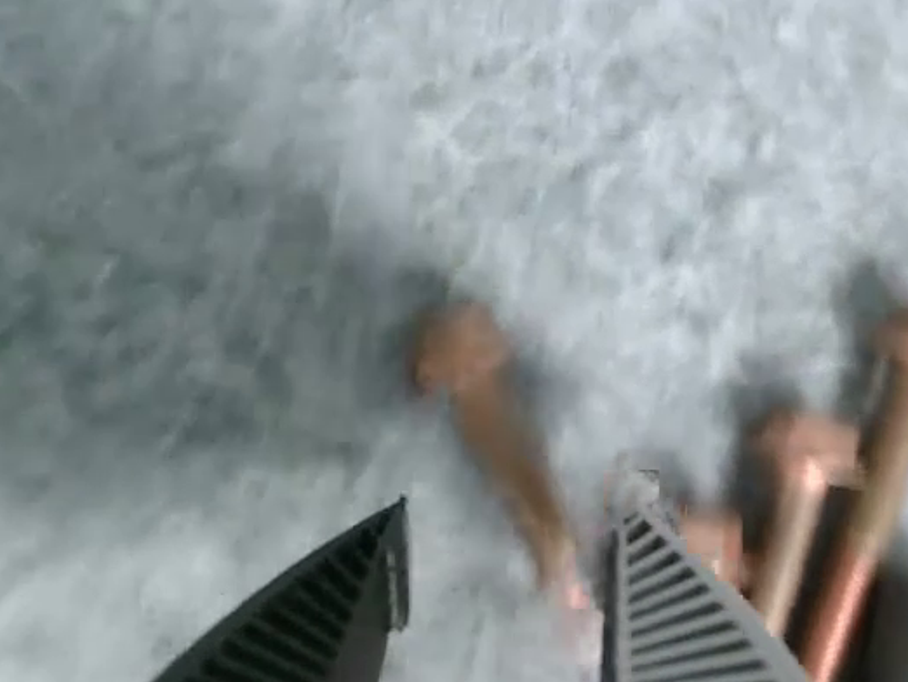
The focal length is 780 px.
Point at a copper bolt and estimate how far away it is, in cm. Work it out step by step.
Location: (487, 434)
Opposite edges: (436, 319), (575, 550)
Span in the image = sqrt((575 - 436)^2 + (550 - 319)^2) = 270 px
Real span: about 4.8 cm
Depth = focal length * real span / span in the image = 780 * 4.8 / 270 = 13.9 cm
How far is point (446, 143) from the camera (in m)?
0.134
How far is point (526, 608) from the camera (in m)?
0.137
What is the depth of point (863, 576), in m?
0.140
